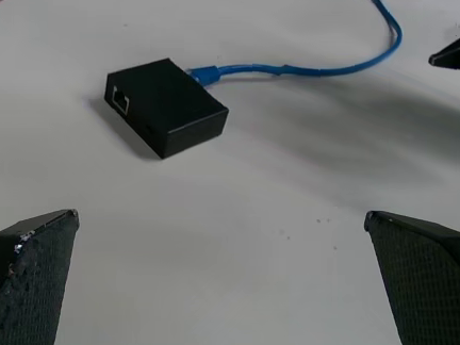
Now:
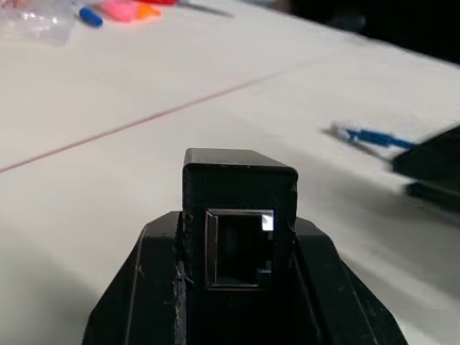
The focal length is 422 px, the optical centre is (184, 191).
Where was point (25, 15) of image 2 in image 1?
out of view
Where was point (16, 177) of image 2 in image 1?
out of view
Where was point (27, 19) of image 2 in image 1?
out of view
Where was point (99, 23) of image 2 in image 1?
out of view
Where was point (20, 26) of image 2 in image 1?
out of view
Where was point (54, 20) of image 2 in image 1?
out of view
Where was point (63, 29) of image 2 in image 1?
out of view
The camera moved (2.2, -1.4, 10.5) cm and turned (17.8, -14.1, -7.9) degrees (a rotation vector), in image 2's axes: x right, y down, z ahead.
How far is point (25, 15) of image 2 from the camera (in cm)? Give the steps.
Same point in image 1: out of view, so can't triangulate
Depth ≈ 36.1 cm
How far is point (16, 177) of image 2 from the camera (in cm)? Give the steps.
Same point in image 1: out of view, so can't triangulate
Depth ≈ 18.9 cm
